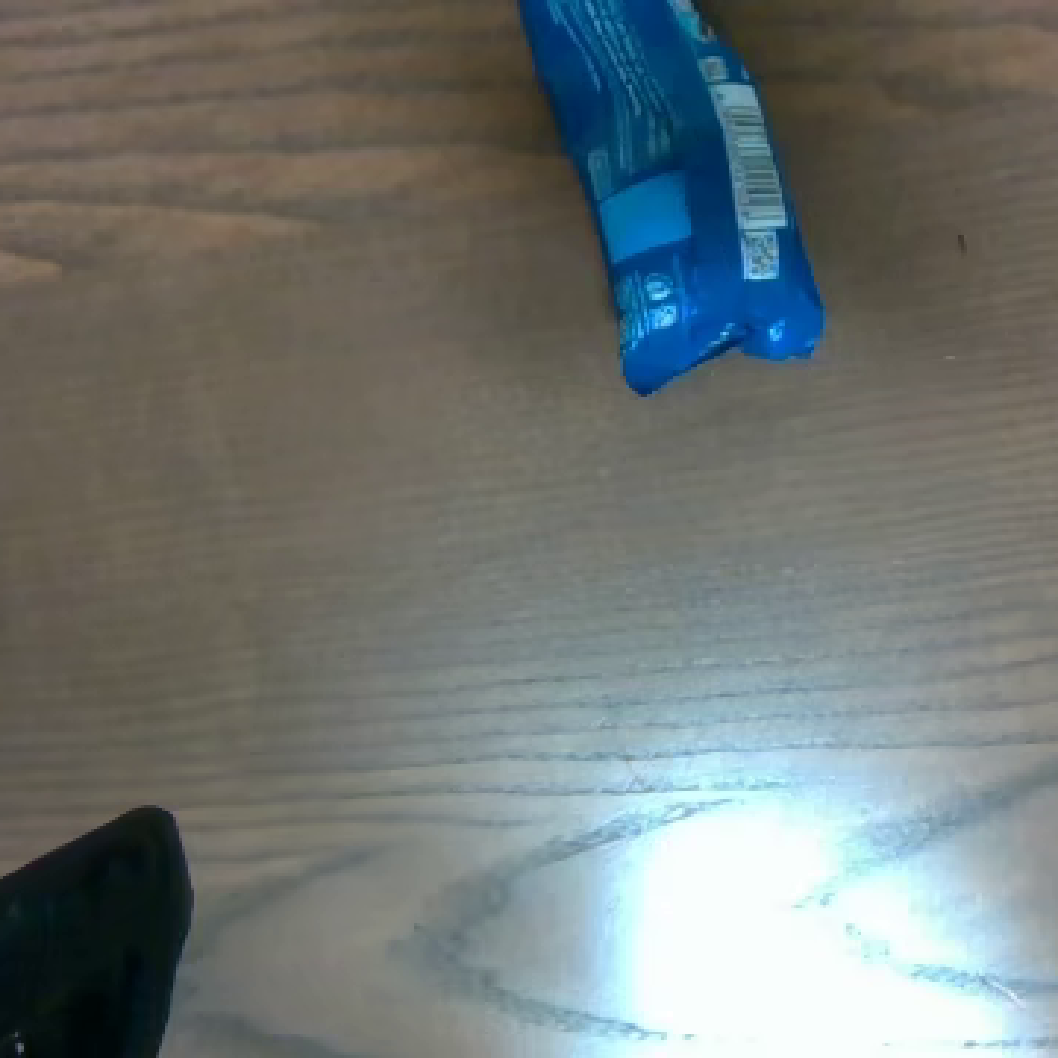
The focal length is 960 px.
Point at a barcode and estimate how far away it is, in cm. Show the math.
Position in the image: (739, 113)
Endpoints: (737, 85), (764, 226)
Apparent size = sqrt((764 - 737)^2 + (226 - 85)^2) = 144 px
Real size ≈ 3.5 cm
Distance = focal length * real size / apparent size = 960 * 3.5 / 144 = 23.3 cm
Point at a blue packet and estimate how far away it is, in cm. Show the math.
Position in the image: (648, 86)
Endpoints: (589, 200), (770, 148)
Apparent size = sqrt((770 - 589)^2 + (200 - 148)^2) = 188 px
Real size ≈ 4.6 cm
Distance = focal length * real size / apparent size = 960 * 4.6 / 188 = 23.5 cm
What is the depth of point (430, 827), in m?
0.282
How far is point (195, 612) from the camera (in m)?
0.281
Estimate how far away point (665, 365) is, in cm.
24.2
